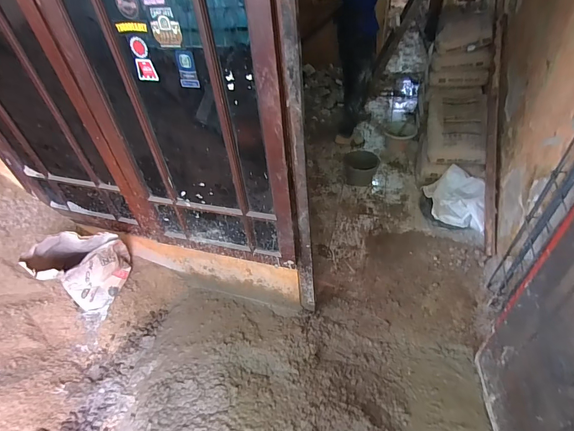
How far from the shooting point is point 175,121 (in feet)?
7.176

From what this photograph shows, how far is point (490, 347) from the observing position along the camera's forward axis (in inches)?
50.70

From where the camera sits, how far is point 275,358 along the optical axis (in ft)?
4.812

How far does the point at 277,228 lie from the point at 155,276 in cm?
88.3

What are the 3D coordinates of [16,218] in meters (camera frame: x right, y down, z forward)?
(-1.307, 0.015, 1.586)

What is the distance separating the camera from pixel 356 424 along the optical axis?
1.264 metres

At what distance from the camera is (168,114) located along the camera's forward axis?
2.155 metres

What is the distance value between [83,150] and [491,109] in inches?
82.72

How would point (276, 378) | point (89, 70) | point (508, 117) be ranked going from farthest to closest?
point (508, 117), point (276, 378), point (89, 70)

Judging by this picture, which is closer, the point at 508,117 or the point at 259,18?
the point at 259,18

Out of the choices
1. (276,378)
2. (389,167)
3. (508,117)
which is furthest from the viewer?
(389,167)

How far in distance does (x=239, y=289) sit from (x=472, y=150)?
1.622 metres

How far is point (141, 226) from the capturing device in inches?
61.17

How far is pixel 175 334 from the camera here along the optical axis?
1.575 m

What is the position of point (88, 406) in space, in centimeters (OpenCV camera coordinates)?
(-82.3, 79.2, 136.2)

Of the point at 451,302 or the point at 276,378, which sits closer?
the point at 276,378

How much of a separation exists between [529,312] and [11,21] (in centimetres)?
188.6

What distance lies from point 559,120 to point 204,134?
6.443 ft

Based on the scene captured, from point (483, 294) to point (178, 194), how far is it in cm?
150.3

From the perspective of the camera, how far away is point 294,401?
1332mm

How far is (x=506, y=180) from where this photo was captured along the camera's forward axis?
1.735 meters

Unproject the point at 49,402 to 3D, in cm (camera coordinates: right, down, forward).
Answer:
(-94.7, 74.5, 130.8)

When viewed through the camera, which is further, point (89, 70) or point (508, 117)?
point (508, 117)
